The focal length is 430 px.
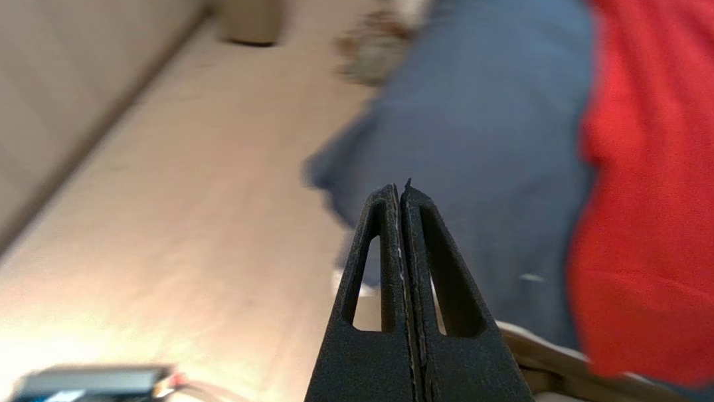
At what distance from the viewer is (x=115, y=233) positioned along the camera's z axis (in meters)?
0.788

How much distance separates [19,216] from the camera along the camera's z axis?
772mm

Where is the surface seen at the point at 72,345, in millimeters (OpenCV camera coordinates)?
(-465, 237, 697)

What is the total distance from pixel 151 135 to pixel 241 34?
334 mm

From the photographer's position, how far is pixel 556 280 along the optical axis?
379 millimetres

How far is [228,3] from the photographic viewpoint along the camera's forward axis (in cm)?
97.6

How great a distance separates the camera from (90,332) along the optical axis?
708mm

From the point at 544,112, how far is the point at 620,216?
0.321ft

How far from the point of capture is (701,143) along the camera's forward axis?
32.4 cm

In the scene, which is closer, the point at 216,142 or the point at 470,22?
the point at 470,22

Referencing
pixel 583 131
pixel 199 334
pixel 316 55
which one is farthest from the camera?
pixel 316 55

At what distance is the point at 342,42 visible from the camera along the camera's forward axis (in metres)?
1.080

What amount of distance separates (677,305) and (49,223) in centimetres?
93.8

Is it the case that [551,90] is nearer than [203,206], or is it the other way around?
[551,90]

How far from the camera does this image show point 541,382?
63.1 centimetres

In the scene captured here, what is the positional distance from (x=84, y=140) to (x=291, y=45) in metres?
0.504

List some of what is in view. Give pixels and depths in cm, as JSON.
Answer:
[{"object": "garment", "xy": [679, 170], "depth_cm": 32.0}]

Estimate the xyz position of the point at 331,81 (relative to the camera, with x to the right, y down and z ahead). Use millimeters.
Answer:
(-59, -277, 1015)
